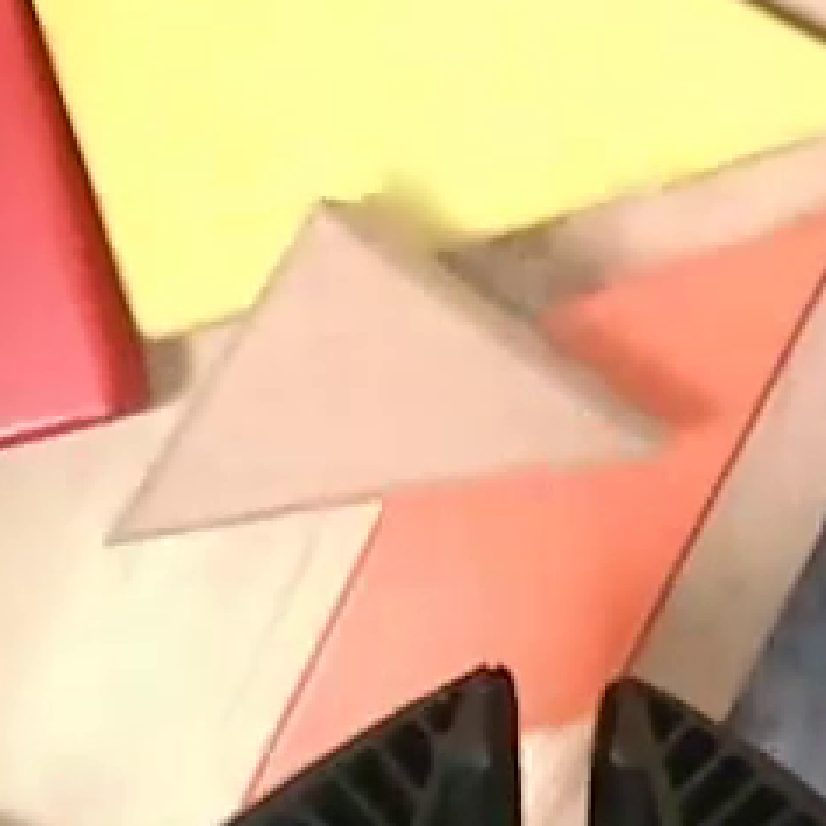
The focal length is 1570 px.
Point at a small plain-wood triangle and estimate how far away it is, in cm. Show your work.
Pixel: (376, 376)
Opposite edges: (342, 208), (389, 491)
Size in pixels = √((389 - 342)² + (491 - 208)²) = 287 px
Actual size ≈ 2.5 cm
Distance = focal length · actual size / size in pixels = 1570 · 2.5 / 287 = 13.7 cm
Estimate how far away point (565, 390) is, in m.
0.137
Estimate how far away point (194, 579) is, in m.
0.148
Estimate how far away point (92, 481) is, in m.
0.148
